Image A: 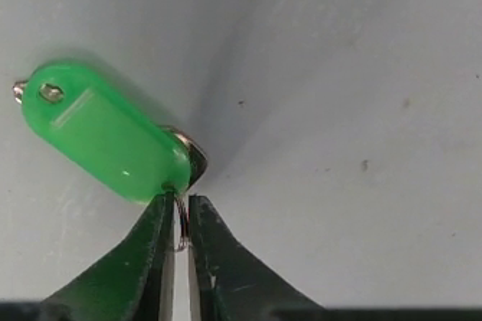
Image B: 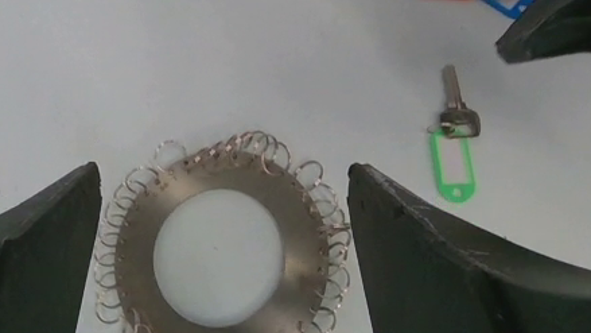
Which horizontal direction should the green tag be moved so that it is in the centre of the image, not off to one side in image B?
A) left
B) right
A
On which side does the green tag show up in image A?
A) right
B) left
B
